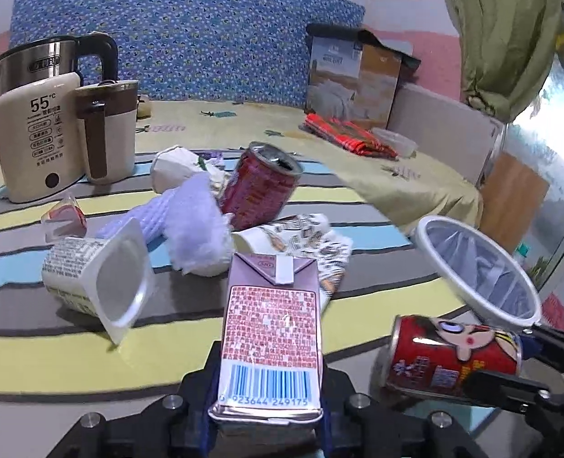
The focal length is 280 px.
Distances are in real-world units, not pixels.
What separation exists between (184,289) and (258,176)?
97 mm

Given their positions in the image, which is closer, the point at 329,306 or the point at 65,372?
the point at 65,372

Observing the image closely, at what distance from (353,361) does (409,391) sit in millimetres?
49

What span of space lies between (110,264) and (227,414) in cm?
10.9

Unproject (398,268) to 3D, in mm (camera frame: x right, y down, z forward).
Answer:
(120, 37, 268)

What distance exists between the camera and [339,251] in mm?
218

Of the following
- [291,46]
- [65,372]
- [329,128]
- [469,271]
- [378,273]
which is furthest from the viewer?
[291,46]

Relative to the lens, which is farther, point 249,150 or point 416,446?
point 249,150

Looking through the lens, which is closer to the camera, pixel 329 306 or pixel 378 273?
pixel 329 306

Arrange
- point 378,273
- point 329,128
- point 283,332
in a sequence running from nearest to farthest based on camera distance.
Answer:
point 283,332, point 378,273, point 329,128

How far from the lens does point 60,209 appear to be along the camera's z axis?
0.20 meters

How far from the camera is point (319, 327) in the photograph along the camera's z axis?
9.0 centimetres

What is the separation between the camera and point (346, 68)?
114.5 cm

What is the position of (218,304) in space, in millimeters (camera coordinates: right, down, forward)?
(-44, 52, 184)

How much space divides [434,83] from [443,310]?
4.623ft

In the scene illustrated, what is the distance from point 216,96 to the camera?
132.1 centimetres

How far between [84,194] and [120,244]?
0.21 meters

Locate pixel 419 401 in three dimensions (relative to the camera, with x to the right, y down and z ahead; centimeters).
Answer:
(9.4, 10.9, 14.2)

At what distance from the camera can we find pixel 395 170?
88.8 cm

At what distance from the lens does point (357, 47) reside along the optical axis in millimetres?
1039

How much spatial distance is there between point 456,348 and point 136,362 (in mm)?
179

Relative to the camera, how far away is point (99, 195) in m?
0.28

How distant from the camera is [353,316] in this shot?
19.9cm
